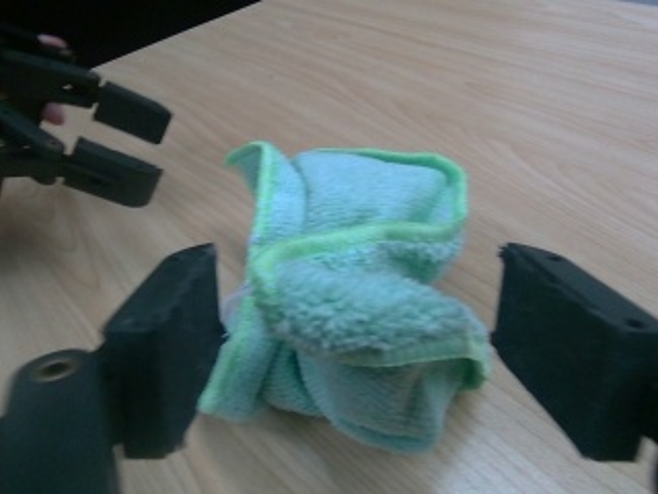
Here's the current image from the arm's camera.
> What's the z-distance of the cloth seen at 348,299 from the camera? Measure in millimeters. Say it as you would aloud.
one hundred twenty-two millimetres
> How far off is pixel 149,165 from whoever took this picture? Measure in millimeters. Say it as you would aloud.
two hundred ten millimetres
> Which one is closer up, pixel 535,285 or pixel 644,93?
pixel 535,285
